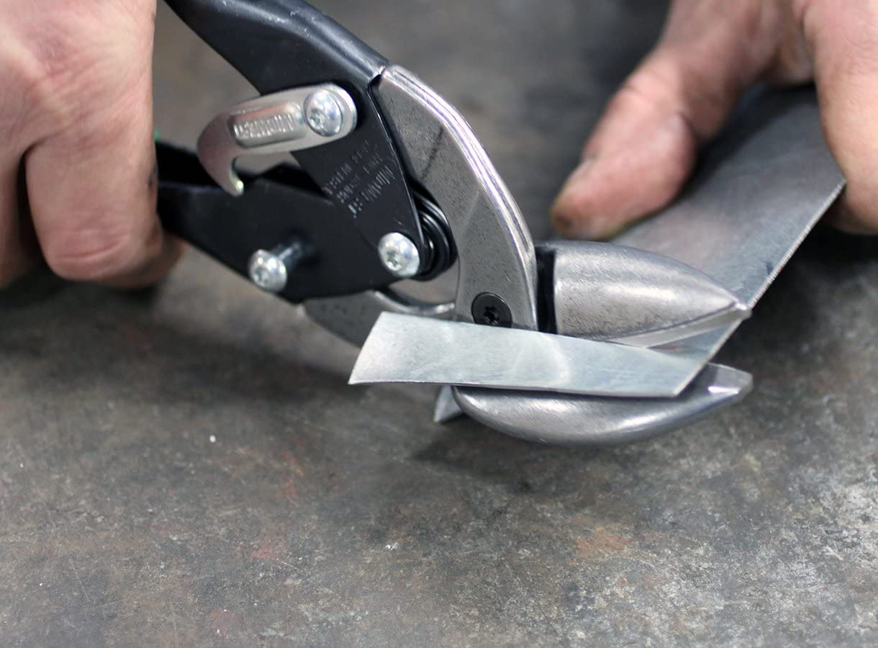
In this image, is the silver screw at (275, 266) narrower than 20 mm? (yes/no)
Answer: yes
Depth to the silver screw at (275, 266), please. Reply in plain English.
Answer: The range from the camera to the silver screw at (275, 266) is 304 mm.
